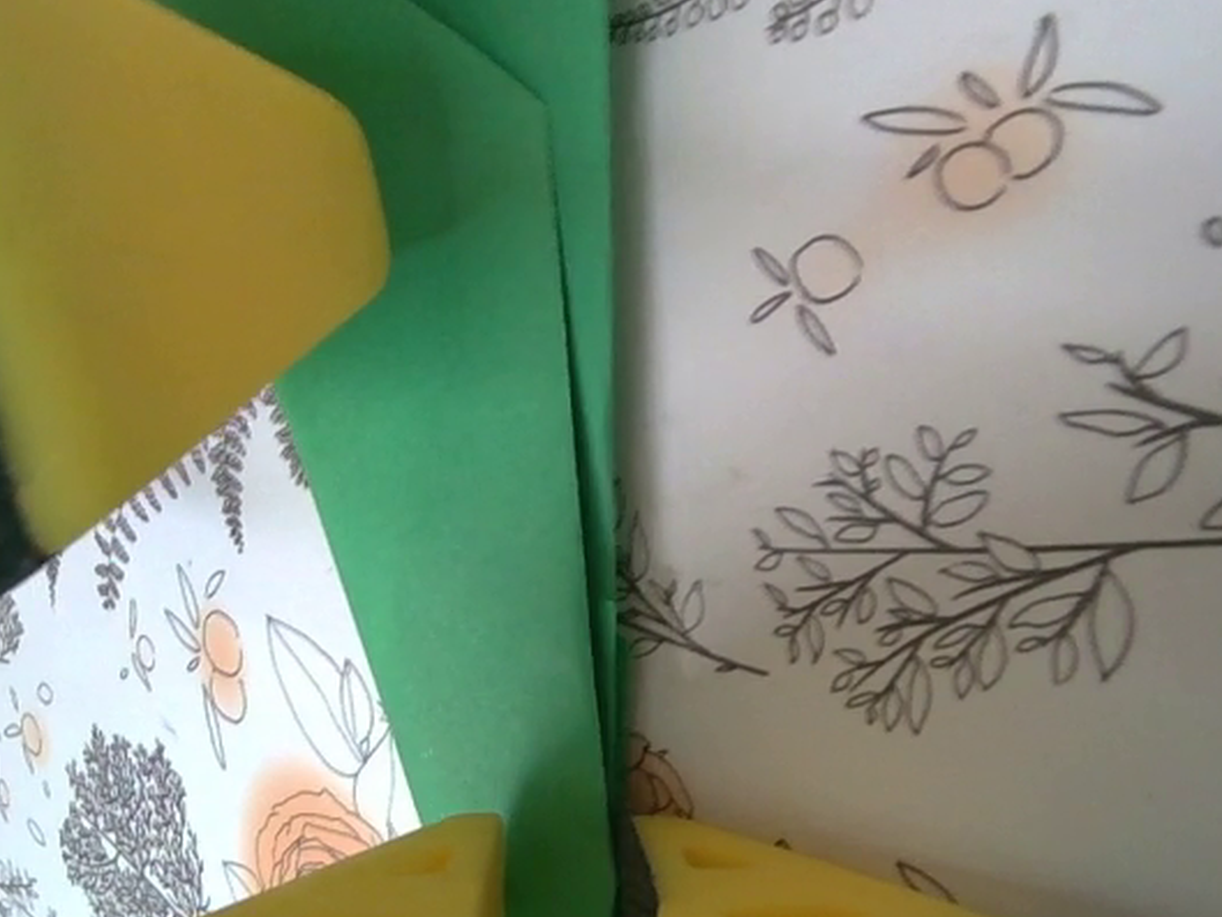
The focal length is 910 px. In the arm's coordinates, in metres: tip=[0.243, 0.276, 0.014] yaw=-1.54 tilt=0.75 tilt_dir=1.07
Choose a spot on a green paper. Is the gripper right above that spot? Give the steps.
Green paper: pixel (430, 414)
Where the gripper would land: (571, 850)
Error right in the picture ≈ -0.015 m
Error up in the picture ≈ 0.045 m
Picture right, in the arm's axes = (cos(yaw), sin(yaw)) = (cos(-1.54), sin(-1.54)) = (0.031, -1.000)
Picture up, in the arm's axes = (-sin(yaw), cos(yaw)) = (1.000, 0.031)
Move = error right × picture right + error up × picture up = -0.015 × (0.031, -1.000) + 0.045 × (1.000, 0.031) = (0.045, 0.016) m
Goal = tip + move = (0.243, 0.276) + (0.045, 0.016) = (0.288, 0.292) m
Length of the move = √(0.045² + 0.016²) = 0.048 m
Lined up (within 0.02 m)? 0.048 ≥ 0.02, so no
